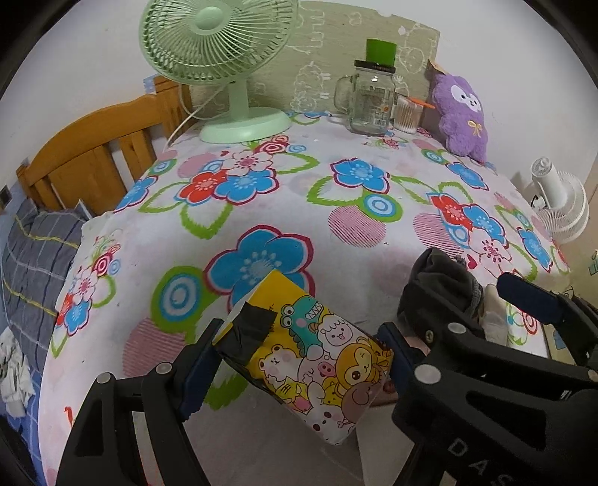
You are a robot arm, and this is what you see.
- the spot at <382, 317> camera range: 5.8 inches
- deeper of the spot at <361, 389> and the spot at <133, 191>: The spot at <133, 191>
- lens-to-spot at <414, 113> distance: 14.2 inches
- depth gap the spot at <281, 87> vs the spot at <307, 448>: 11.8 inches
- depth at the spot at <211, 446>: 3.7 inches
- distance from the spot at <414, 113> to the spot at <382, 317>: 17.4 inches
